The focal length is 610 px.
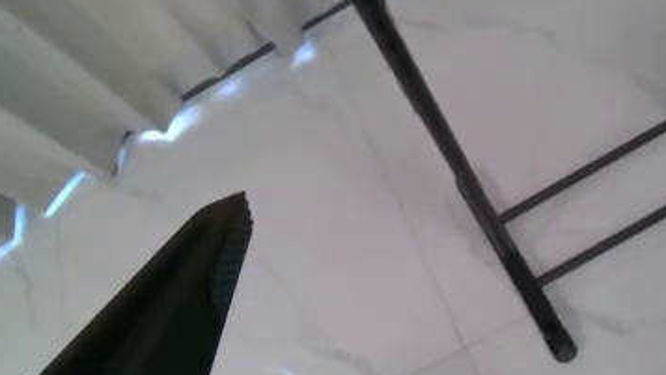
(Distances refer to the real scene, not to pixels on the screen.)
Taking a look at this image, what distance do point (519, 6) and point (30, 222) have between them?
122.0cm

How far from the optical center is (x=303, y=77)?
1.433 metres

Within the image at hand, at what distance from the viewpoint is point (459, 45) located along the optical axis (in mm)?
1291

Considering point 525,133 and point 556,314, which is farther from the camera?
point 525,133

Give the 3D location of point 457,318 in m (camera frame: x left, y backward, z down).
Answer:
(-0.213, -1.007, 0.222)

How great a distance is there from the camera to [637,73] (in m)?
1.082

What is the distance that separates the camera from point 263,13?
1.387m

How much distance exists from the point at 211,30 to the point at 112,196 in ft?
1.440

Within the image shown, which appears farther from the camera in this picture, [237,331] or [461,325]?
[237,331]

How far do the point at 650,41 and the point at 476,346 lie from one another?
0.668m

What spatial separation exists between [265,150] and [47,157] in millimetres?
489

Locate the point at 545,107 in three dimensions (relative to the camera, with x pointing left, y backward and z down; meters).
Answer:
(-0.407, -1.132, -0.154)

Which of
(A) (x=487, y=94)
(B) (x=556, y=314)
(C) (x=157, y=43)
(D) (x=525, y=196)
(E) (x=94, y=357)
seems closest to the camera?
(E) (x=94, y=357)

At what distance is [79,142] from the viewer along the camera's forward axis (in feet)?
4.742

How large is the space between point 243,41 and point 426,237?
2.179 ft

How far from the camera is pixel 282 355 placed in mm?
1117

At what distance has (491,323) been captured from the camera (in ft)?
3.208

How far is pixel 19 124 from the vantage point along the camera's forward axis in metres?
1.345

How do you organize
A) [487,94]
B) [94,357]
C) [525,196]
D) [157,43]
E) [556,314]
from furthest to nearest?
1. [157,43]
2. [487,94]
3. [525,196]
4. [556,314]
5. [94,357]

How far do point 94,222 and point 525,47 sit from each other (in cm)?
102.2

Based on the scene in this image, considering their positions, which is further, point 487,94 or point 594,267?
point 487,94

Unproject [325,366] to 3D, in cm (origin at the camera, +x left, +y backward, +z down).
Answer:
(1.1, -106.9, 31.6)

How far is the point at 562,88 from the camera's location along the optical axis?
1.136m
